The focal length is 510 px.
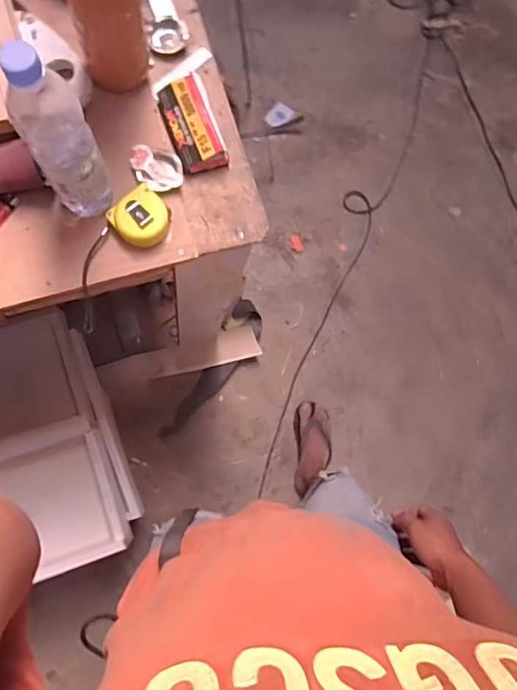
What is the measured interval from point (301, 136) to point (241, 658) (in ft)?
5.001

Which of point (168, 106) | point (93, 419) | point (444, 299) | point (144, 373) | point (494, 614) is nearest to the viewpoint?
point (494, 614)

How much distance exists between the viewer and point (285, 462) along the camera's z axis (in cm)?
137.5

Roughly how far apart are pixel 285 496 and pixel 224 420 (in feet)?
0.848

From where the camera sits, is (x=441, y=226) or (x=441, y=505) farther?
(x=441, y=226)

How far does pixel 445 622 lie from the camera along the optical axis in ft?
0.983

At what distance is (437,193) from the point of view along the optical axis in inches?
62.13

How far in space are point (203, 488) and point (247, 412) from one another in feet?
0.763

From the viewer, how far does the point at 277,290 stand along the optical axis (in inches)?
56.60

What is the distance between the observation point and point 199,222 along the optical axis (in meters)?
0.659

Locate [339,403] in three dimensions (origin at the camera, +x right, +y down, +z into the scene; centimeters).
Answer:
(22.5, 16.2, 140.9)

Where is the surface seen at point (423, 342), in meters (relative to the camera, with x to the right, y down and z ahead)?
(0.476, -0.007, 1.460)

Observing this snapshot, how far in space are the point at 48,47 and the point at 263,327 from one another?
2.927 ft

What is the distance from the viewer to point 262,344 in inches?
55.94

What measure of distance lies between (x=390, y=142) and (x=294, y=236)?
0.448 m

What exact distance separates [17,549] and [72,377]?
969 mm

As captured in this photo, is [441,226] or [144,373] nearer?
[144,373]

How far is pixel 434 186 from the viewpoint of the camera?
5.192ft

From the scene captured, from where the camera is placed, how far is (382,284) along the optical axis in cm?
149.1

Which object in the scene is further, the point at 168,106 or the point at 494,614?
the point at 168,106

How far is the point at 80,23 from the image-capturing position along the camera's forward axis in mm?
571

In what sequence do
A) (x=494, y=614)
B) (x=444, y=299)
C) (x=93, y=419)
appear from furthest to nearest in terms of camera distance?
(x=444, y=299) > (x=93, y=419) > (x=494, y=614)

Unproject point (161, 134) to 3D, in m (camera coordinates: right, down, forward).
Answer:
(-0.130, -0.283, 0.681)
